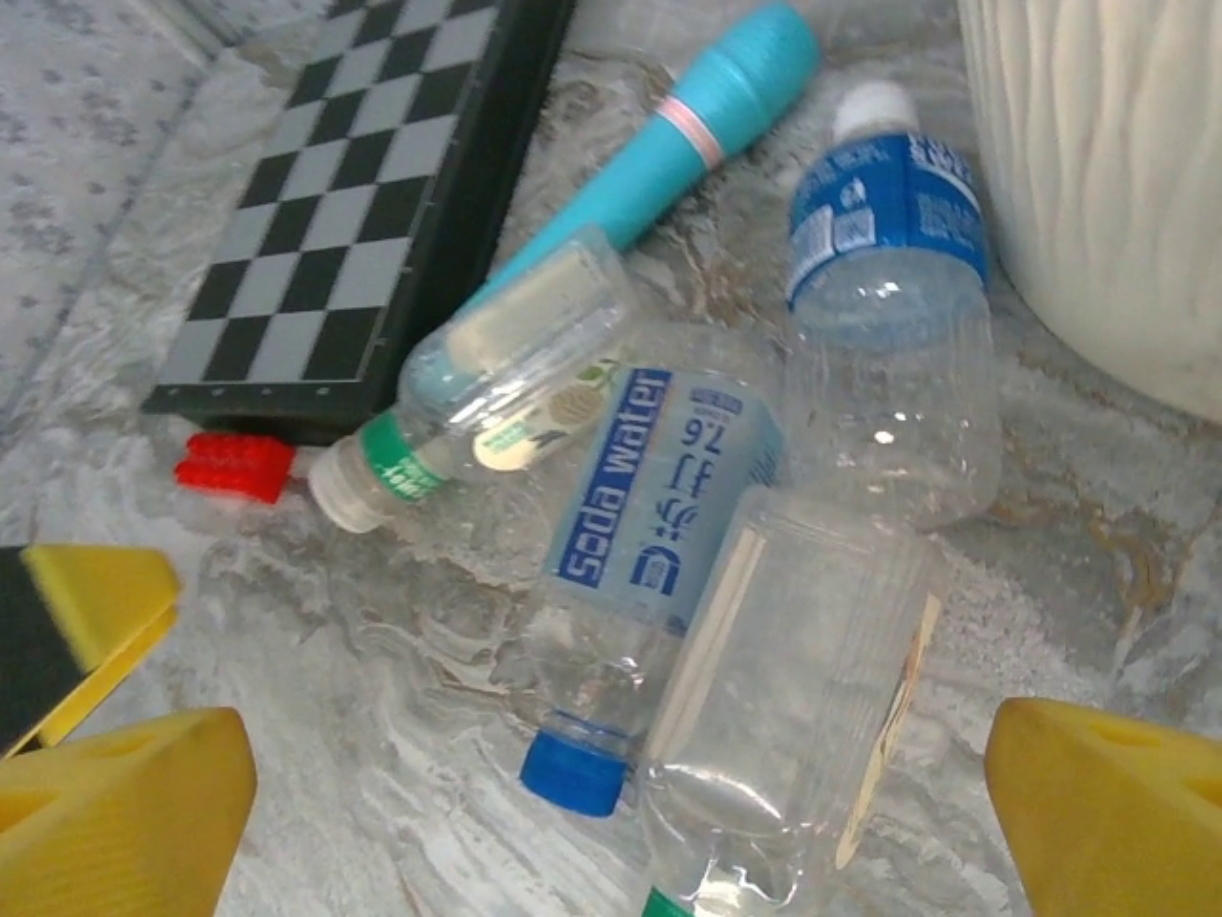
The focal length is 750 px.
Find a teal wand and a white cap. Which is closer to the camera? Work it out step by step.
Teal wand: pixel (669, 144), depth ≈ 32.3 cm
White cap: pixel (877, 107), depth ≈ 26.6 cm
Compare the depths: 26.6 < 32.3
Answer: white cap
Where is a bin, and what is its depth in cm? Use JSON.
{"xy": [1108, 172], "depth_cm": 16.3}
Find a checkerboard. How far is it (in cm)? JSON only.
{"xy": [344, 211], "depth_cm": 40.0}
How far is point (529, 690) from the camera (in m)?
0.287
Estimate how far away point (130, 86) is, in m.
0.654
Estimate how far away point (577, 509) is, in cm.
24.3
